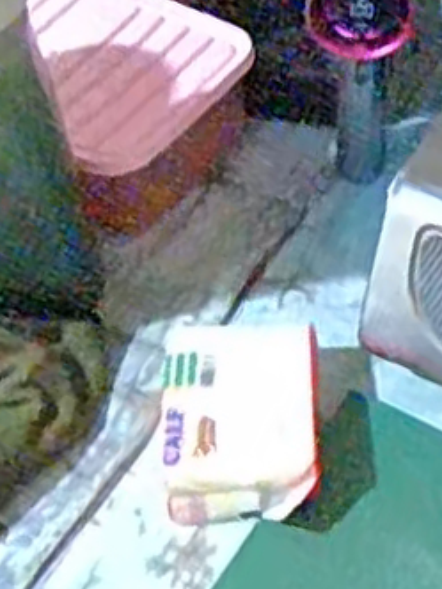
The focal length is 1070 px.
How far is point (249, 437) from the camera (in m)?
0.497
